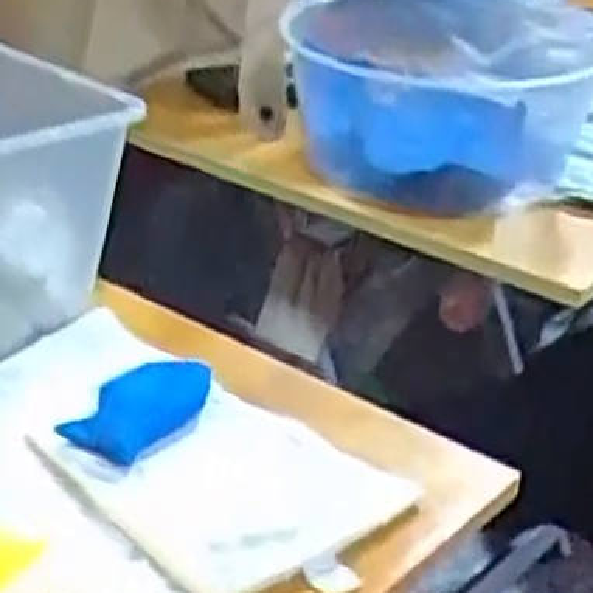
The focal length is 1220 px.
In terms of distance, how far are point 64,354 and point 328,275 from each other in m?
0.499

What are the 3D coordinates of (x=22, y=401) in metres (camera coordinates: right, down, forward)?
(-0.144, 0.055, 0.633)

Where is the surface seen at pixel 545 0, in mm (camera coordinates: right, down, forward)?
(213, -252, 1082)

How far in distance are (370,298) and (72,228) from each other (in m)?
0.511

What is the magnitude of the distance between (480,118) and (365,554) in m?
0.430

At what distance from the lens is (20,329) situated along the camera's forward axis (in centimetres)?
69.9

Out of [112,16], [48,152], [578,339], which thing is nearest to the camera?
[48,152]

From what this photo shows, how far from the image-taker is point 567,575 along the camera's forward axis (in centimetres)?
132.4

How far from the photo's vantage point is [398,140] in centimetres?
92.2

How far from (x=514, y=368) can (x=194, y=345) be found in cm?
56.8

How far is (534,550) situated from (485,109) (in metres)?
0.583

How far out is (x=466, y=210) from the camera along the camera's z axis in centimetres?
83.6

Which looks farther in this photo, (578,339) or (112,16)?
(578,339)

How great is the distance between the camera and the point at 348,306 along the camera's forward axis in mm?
1194

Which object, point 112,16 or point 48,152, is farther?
point 112,16

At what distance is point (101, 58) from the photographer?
102.3 centimetres

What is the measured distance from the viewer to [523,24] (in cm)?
107.5

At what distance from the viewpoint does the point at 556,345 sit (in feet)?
3.862

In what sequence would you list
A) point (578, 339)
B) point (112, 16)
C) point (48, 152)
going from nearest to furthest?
point (48, 152)
point (112, 16)
point (578, 339)

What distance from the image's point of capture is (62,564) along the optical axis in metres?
0.535

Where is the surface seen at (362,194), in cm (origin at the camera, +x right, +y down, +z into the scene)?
(4.4, -6.8, 83.2)

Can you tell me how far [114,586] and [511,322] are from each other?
704mm
